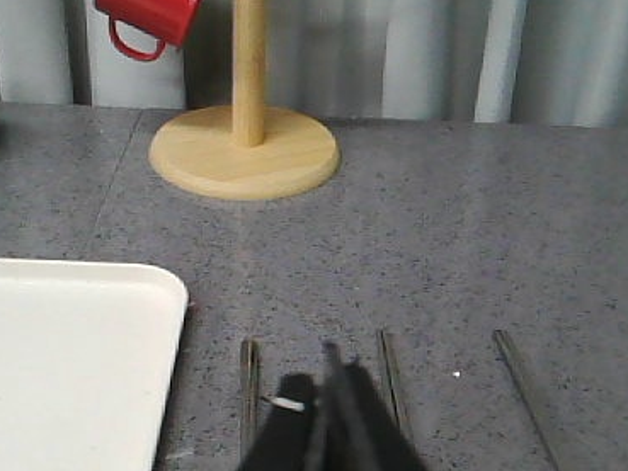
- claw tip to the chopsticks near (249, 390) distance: 32.9 centimetres
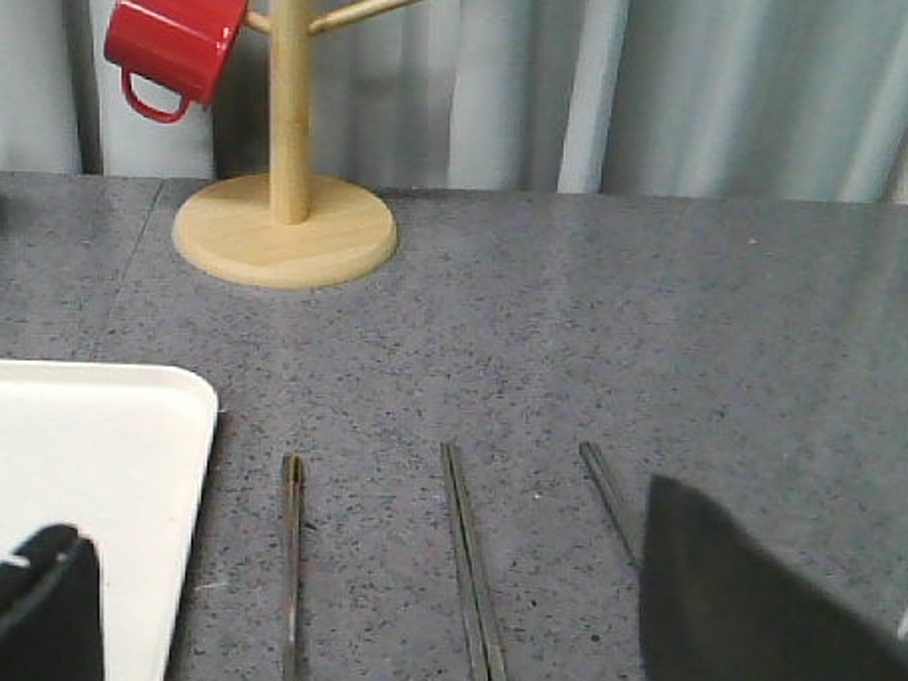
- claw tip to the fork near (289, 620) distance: 28.2 centimetres
